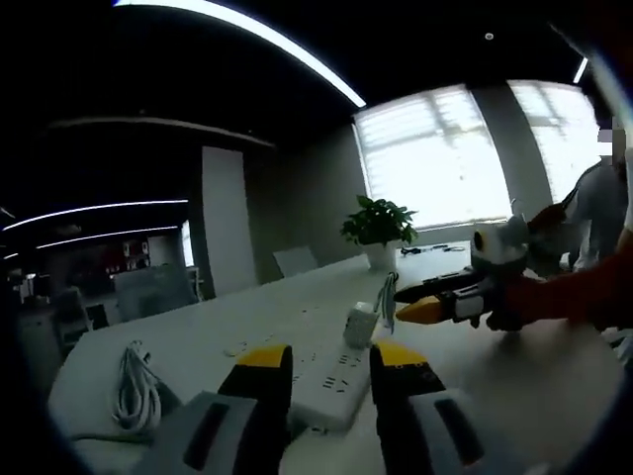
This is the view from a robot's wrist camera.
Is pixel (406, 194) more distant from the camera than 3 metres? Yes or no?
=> No.
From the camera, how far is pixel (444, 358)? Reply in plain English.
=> Pixel (444, 358) appears at a camera distance of 0.21 metres.
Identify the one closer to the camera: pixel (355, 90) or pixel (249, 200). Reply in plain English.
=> In the depth comparison of pixel (355, 90) and pixel (249, 200), the closer one is pixel (355, 90).
